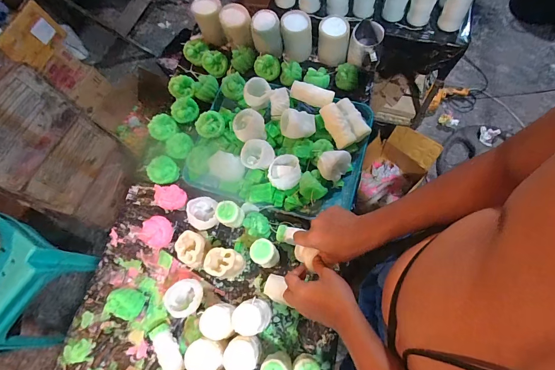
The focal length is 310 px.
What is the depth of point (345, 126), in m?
0.779
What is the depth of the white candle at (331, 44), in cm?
87.2
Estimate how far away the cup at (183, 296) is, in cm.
68.1
